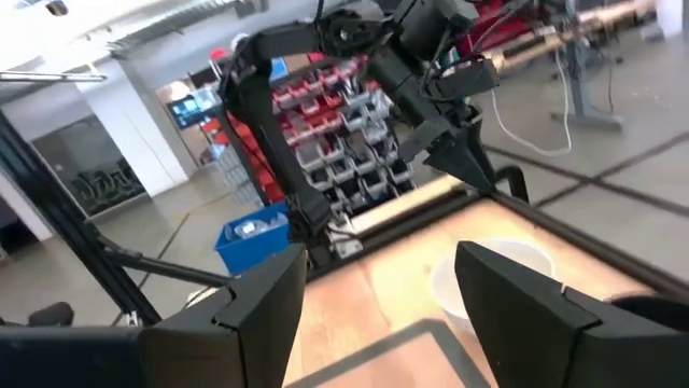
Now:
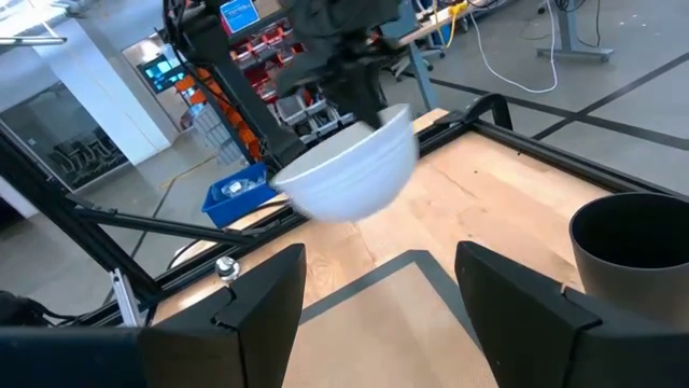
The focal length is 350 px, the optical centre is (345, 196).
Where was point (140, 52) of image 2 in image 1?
[170, 91]
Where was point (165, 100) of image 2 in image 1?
[188, 137]
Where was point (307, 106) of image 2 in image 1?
[325, 154]
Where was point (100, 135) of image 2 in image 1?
[123, 165]
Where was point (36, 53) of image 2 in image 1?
[76, 88]
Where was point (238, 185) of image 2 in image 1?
[251, 227]
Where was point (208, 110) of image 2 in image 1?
[230, 151]
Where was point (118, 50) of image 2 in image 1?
[151, 88]
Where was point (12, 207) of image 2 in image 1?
[28, 228]
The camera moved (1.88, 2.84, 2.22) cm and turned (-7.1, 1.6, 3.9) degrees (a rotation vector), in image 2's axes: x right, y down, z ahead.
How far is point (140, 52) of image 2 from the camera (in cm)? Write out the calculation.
Same point in image 1: (170, 91)
Lens distortion: small
With the camera's turn undone = (170, 91) rotated by (7.1, -1.6, -3.9) degrees = (141, 53)
Parallax in x = 141 - 140 = 1 px, too small to triangulate
Depth ~ 453.3 cm
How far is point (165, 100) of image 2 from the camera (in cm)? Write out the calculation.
Same point in image 1: (188, 137)
Lens distortion: small
With the camera's turn undone = (188, 137) rotated by (7.1, -1.6, -3.9) degrees = (166, 102)
Parallax in y = 102 - 100 = 2 px, too small to triangulate
Depth ~ 494.7 cm
